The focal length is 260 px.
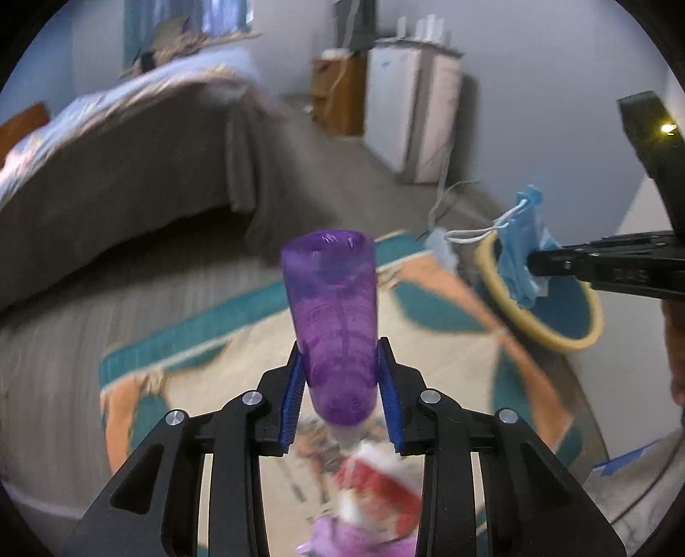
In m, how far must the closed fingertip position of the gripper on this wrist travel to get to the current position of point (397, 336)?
0.18

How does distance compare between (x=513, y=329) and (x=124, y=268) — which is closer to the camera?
(x=513, y=329)

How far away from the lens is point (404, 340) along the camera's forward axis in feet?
0.96

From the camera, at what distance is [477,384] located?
25.0cm

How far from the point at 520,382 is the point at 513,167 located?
0.80m

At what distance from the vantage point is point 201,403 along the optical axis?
0.23 metres

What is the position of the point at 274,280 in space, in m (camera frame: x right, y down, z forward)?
(-0.175, -0.006, 0.654)

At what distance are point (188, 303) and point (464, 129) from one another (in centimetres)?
116.0

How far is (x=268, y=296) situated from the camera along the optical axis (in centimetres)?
31.7

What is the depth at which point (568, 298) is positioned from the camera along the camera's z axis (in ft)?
1.19

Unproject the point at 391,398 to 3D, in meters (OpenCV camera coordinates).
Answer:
(0.016, 0.039, 0.081)

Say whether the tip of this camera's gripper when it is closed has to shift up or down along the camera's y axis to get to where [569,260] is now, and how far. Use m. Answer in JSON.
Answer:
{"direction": "up", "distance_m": 0.049}

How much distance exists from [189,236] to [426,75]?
986 millimetres

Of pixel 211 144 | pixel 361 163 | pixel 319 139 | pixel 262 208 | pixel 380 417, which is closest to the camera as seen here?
pixel 380 417

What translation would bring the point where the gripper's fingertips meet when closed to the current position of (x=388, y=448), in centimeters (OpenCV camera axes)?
(4.4, 12.5, 8.5)

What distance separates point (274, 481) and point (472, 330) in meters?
0.28

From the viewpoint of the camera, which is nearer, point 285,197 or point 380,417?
point 380,417

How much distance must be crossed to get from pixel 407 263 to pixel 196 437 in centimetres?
33.9

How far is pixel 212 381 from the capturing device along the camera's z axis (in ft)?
0.82

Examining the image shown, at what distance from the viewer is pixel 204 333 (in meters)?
0.28

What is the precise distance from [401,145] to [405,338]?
857 mm

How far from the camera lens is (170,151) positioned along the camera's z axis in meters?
0.47

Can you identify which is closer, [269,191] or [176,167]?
[176,167]

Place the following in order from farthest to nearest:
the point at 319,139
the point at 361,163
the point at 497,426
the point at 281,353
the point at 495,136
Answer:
the point at 319,139 > the point at 361,163 > the point at 495,136 > the point at 281,353 > the point at 497,426

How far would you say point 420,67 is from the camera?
2.123 feet

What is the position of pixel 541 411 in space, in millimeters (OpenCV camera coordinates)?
(232, 150, 216)

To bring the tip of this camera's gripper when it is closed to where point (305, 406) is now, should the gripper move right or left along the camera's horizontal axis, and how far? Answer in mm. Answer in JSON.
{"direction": "left", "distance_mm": 38}
